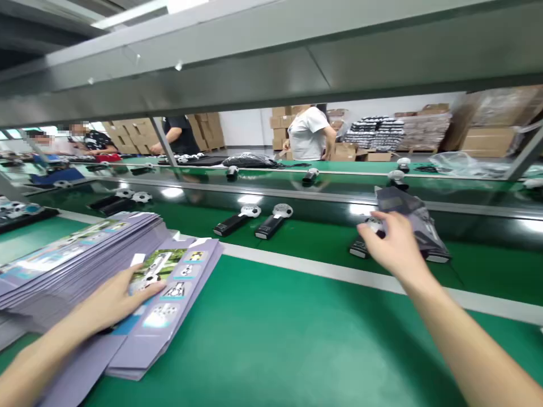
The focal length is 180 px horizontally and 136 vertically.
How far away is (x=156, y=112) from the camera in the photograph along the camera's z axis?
1207 mm

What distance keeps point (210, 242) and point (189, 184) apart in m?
1.24

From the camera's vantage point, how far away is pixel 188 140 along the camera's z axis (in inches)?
77.20

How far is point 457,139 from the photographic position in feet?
15.94

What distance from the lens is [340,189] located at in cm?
135.5

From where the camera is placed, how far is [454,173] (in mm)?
927

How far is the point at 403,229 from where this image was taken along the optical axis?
26.5 cm

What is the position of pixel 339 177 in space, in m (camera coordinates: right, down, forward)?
(0.466, -0.233, 1.198)

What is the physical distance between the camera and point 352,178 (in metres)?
1.08

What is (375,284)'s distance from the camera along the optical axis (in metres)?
0.32

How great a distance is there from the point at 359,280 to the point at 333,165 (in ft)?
4.28

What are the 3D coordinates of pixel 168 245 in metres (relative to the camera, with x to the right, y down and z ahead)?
(-0.256, 0.136, 0.444)

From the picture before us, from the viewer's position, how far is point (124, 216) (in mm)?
460

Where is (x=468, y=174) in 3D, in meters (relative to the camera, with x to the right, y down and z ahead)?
(1.035, -0.201, 0.902)
